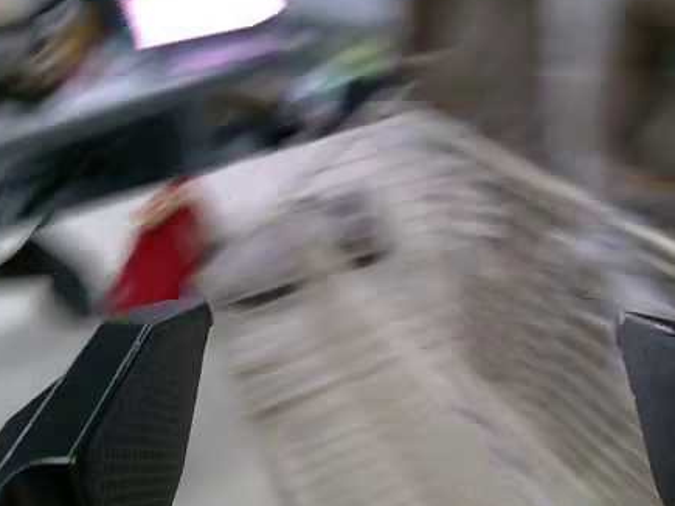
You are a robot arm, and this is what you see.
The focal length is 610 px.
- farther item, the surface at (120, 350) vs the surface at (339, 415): surface at (339, 415)
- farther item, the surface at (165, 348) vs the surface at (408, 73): surface at (408, 73)
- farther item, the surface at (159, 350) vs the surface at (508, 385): surface at (508, 385)
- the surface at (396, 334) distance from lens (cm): 42.3
